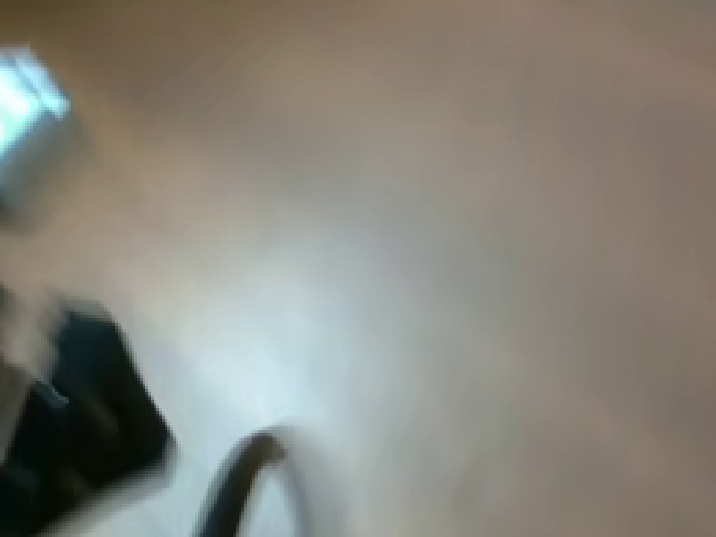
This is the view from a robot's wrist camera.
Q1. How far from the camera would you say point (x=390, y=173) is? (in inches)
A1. I'd estimate 24.3in.

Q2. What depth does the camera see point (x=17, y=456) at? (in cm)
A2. I'd say 21.8cm.

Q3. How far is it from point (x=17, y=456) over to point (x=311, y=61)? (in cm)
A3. Around 52.5cm, point to point.

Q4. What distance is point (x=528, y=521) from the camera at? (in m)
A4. I'd say 0.464m.

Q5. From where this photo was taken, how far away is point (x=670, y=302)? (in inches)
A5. It's roughly 20.9in from the lens.

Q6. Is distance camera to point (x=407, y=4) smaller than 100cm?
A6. yes

